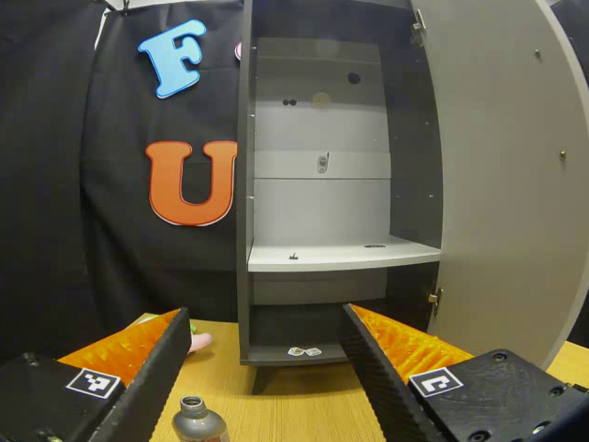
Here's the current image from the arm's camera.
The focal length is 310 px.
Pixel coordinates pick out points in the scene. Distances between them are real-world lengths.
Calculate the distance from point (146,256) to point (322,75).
80.7cm

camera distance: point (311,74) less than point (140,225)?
yes

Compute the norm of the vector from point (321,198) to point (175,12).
104.3cm

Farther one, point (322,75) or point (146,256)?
point (146,256)

